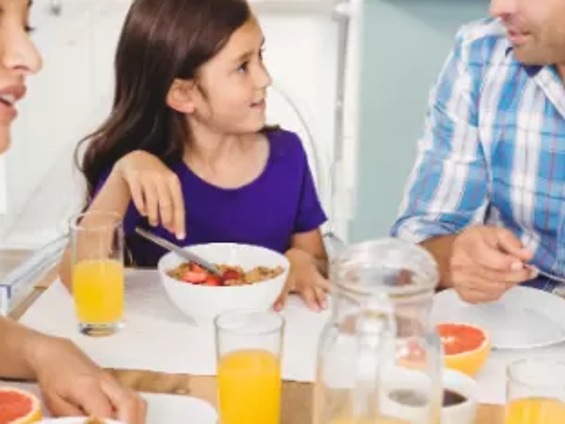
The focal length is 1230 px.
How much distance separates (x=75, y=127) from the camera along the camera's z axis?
194 inches

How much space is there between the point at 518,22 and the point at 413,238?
401mm

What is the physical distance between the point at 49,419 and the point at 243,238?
3.16 ft

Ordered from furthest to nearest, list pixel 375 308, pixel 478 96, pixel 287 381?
pixel 478 96
pixel 287 381
pixel 375 308

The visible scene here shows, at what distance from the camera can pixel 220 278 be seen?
1.74m

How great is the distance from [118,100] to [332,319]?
122 cm

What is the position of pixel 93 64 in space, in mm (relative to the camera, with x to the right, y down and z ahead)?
(-781, -610, 5198)

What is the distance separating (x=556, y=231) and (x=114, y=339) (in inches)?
32.9

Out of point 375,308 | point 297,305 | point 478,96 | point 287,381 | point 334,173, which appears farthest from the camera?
point 334,173

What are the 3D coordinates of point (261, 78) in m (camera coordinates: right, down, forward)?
(-0.04, -0.23, 2.16)

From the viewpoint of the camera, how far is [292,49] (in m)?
6.79

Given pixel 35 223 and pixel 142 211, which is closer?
pixel 142 211

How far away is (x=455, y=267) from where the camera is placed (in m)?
1.71

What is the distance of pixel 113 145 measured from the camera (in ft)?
7.16

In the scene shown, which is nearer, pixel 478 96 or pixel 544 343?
pixel 544 343

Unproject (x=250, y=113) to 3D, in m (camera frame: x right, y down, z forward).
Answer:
(-0.05, -0.17, 2.17)

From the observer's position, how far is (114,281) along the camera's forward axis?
1.67 meters

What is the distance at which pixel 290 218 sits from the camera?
2286mm

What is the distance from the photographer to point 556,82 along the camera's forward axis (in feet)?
6.77

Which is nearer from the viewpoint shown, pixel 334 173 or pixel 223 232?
pixel 223 232

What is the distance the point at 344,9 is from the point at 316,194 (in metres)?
1.62

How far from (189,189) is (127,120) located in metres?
0.16

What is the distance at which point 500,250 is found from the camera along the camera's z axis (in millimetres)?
1661
